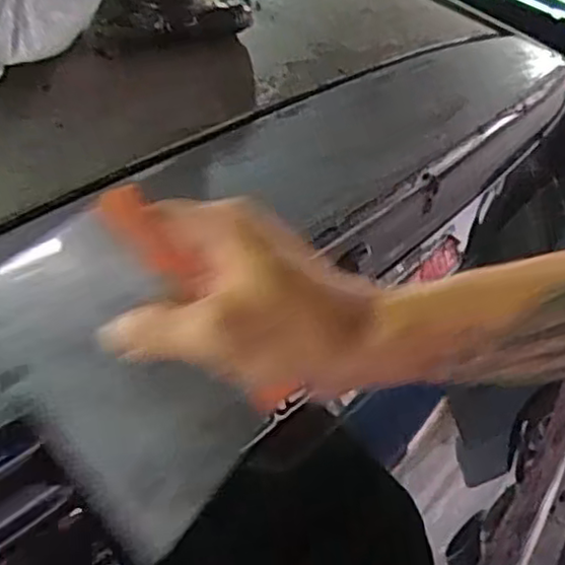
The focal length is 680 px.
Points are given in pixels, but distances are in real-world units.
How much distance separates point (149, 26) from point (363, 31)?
23.0 centimetres

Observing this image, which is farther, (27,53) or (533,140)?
(533,140)

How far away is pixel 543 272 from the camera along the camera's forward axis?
28.9 cm

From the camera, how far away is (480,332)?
10.90 inches

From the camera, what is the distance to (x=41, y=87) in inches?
18.55

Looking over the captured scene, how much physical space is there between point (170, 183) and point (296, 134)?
0.372 feet

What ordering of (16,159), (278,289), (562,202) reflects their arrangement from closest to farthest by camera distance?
(278,289) → (16,159) → (562,202)

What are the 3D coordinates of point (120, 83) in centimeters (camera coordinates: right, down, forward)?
(-12.0, -14.7, 50.4)

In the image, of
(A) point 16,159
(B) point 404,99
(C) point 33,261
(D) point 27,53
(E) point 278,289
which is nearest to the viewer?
(E) point 278,289

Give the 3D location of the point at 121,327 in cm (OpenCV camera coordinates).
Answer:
(-7.0, 1.9, 29.6)

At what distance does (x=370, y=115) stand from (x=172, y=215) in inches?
11.66

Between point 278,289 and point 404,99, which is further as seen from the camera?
point 404,99

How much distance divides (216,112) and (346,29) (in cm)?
23.6

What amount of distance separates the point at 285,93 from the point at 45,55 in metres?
0.182

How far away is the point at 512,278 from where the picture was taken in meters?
0.288

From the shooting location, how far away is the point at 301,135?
502 millimetres

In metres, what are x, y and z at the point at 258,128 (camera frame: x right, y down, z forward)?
(-0.018, -0.113, 0.499)

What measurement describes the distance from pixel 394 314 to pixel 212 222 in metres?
0.085

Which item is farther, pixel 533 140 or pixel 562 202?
pixel 562 202

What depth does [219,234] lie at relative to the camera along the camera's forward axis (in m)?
0.286

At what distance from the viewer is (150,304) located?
0.293 m

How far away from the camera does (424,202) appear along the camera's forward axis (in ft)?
1.675

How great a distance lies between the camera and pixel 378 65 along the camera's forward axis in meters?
0.619
